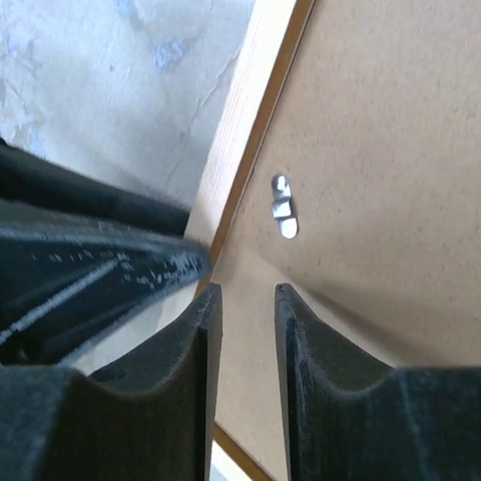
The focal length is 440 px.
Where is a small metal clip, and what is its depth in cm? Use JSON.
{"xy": [281, 187], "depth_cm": 15.7}
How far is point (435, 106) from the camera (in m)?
0.119
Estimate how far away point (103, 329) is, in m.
0.159
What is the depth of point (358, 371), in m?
0.075
